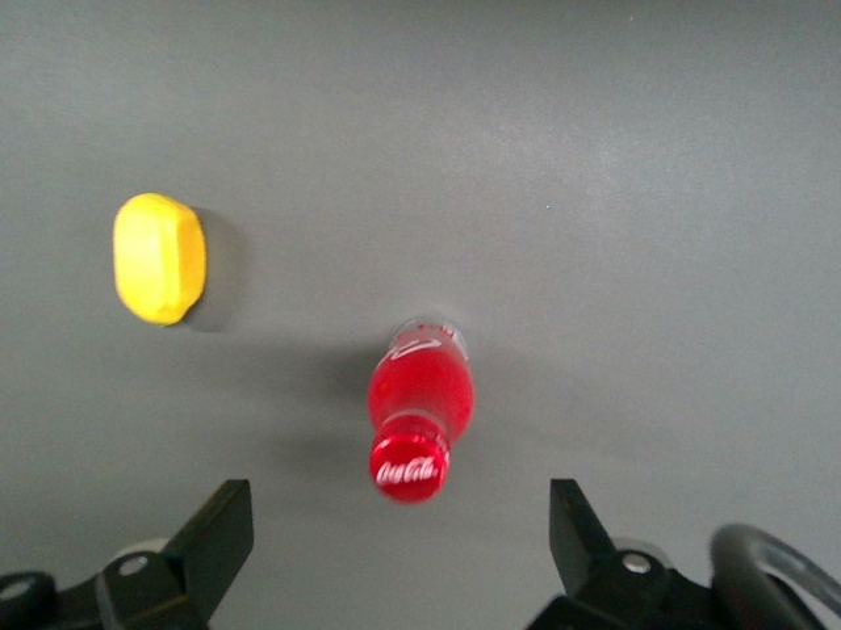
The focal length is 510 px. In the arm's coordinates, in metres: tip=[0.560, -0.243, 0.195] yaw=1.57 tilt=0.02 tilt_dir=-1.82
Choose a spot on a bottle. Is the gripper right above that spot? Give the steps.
Bottle: pixel (422, 383)
Where the gripper would land: (397, 475)
Error right in the image ~ 0.008 m
Error up in the image ~ 0.019 m
Image right, in the arm's axes = (cos(yaw), sin(yaw)) = (cos(1.57), sin(1.57)) = (0.001, 1.000)
Image up, in the arm's axes = (-sin(yaw), cos(yaw)) = (-1.000, 0.001)
Move = error right * image right + error up * image up = 0.008 * (0.001, 1.000) + 0.019 * (-1.000, 0.001) = (-0.019, 0.008) m
Goal = tip + move = (0.560, -0.243) + (-0.019, 0.008) = (0.541, -0.235) m
Distance to move = sqrt((-0.019)**2 + 0.008**2) = 0.021 m
Lined up (within 0.02 m)? 0.021 >= 0.02, so no
